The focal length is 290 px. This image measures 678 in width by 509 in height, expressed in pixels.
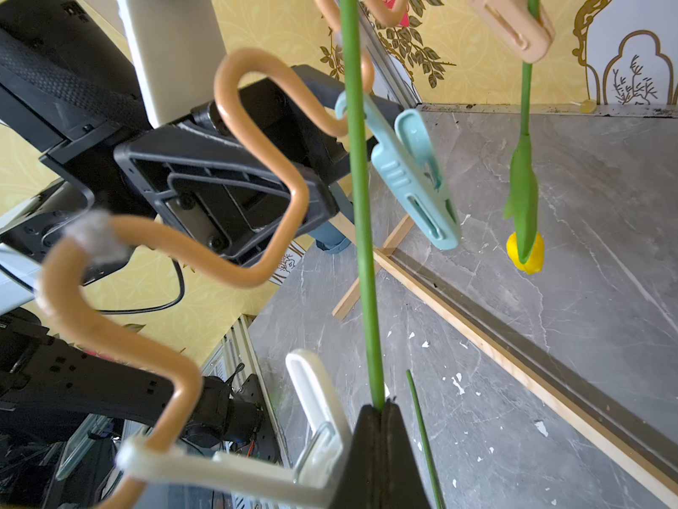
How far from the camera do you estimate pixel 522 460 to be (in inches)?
10.91

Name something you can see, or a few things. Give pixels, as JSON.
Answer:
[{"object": "yellow tulip", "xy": [526, 253]}]

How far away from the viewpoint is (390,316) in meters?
0.485

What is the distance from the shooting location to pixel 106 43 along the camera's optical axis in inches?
6.42

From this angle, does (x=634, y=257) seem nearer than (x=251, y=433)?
Yes

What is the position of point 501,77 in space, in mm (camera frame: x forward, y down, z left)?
(520, -319, -317)

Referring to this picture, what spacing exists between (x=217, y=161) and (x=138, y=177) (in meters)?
0.060

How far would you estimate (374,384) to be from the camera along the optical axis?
0.091m

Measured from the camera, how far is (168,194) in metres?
0.154

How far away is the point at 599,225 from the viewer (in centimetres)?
32.9

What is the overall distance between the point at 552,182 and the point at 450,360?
0.294 metres

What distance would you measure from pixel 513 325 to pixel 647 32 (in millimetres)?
389

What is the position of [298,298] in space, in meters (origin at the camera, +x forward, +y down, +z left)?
(0.690, 0.096, 0.089)

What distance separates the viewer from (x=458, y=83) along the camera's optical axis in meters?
0.613

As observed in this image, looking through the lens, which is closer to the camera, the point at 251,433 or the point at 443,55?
the point at 251,433

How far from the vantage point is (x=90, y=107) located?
0.543 ft

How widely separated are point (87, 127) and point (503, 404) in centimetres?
42.2

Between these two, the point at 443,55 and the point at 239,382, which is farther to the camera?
the point at 239,382
